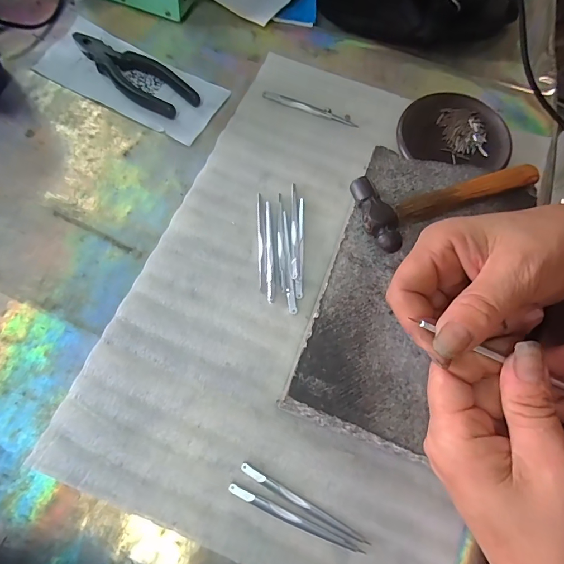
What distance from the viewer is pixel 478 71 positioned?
1.520 feet

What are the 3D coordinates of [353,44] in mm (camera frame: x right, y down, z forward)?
(85, -285, 457)

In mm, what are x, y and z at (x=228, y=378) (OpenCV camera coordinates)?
(-45, 80, 318)

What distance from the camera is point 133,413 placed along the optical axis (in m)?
0.30

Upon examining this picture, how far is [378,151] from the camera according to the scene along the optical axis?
334 mm

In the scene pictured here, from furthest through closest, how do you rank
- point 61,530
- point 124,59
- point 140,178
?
point 124,59, point 140,178, point 61,530

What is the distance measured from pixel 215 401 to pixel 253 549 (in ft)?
0.35

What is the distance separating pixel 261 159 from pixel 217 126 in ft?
0.22

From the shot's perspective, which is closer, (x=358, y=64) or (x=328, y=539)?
(x=328, y=539)

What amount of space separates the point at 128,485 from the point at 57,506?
53 mm

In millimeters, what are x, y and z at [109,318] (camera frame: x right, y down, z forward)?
(-151, 32, 334)

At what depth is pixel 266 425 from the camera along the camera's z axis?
30.6cm

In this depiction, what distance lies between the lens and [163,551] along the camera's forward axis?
277mm

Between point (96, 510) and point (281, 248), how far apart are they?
9.98 inches

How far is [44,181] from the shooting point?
38.1cm

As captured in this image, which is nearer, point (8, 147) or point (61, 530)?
point (61, 530)

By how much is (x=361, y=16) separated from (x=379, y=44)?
3.7 cm

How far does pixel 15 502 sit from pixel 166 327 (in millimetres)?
166

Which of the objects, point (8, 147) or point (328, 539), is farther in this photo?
point (8, 147)

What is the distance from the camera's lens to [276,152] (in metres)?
0.40

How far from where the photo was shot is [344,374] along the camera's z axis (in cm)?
26.8

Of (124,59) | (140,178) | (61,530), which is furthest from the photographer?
(124,59)

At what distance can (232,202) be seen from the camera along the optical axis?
0.37 metres
